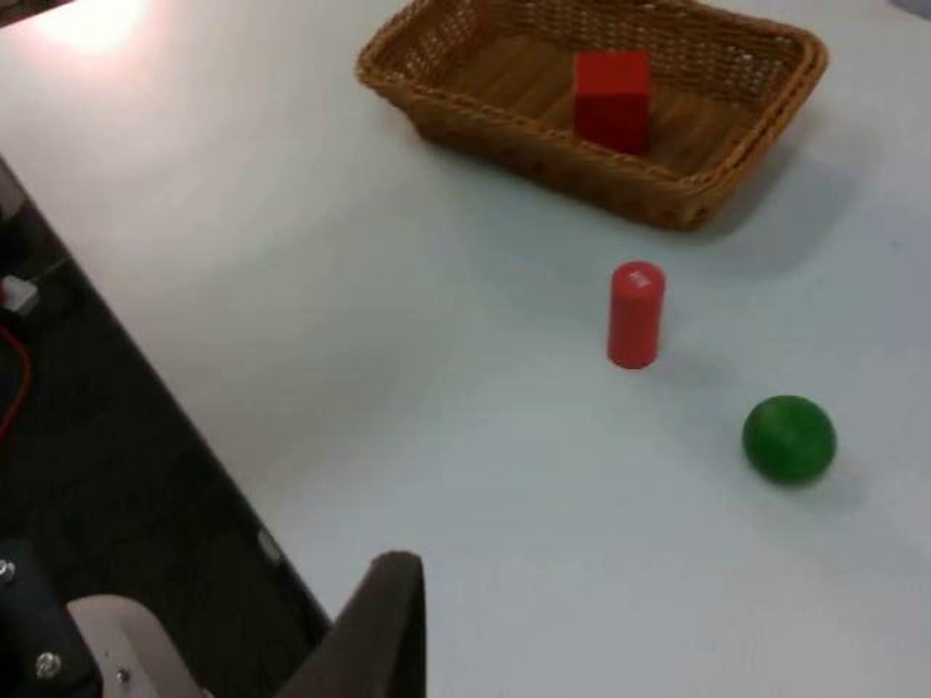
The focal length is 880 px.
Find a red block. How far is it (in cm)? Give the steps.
Location: (613, 79)
Opposite edges: (575, 102), (649, 102)
Span in the image = 649 - 575 = 74 px
True span ≈ 4.8 cm
Depth = focal length · true span / span in the image = 880 · 4.8 / 74 = 57.1 cm
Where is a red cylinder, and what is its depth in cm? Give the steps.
Location: (637, 282)
Opposite edges: (610, 312), (660, 317)
Span in the image = √((660 - 610)² + (317 - 312)²) = 50 px
True span ≈ 2.6 cm
Depth = focal length · true span / span in the image = 880 · 2.6 / 50 = 45.8 cm
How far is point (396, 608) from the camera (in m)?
0.10
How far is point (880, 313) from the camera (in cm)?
52.6
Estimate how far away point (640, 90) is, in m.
0.58
